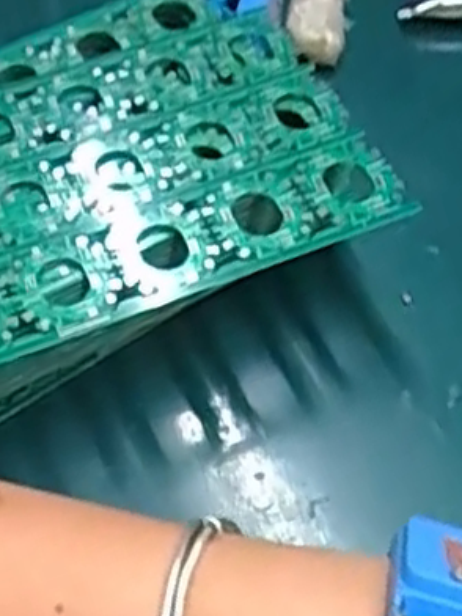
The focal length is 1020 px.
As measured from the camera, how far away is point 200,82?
39.3 centimetres

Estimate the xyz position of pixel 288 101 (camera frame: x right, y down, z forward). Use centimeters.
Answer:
(2.1, -7.6, 38.7)

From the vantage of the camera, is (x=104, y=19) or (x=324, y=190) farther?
(x=104, y=19)

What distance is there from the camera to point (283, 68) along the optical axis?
398 millimetres

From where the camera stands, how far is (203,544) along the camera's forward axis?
23.9cm

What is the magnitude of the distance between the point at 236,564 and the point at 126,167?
0.570ft

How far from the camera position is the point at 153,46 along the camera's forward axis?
405 mm

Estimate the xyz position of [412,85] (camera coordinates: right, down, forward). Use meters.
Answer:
(0.084, -0.102, 0.484)

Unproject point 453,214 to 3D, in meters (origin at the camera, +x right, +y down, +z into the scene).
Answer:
(0.091, -0.038, 0.421)

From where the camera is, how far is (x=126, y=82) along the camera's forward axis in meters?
0.396

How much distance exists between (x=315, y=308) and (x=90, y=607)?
0.198m

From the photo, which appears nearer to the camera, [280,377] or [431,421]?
[431,421]

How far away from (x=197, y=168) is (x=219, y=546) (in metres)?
0.160

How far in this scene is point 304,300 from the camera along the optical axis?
0.399 meters

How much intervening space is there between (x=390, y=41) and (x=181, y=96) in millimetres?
153

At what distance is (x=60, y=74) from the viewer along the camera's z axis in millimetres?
403

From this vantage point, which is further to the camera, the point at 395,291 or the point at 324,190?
the point at 395,291

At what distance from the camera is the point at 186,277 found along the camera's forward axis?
328 millimetres

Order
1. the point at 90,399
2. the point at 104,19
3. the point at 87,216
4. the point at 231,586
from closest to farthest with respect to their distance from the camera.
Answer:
the point at 231,586
the point at 87,216
the point at 90,399
the point at 104,19

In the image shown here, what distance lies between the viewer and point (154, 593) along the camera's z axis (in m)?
0.229

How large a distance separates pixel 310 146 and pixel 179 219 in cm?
5.6

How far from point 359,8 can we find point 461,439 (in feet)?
0.811

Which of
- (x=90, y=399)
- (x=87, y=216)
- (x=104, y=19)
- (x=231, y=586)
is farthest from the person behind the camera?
(x=104, y=19)
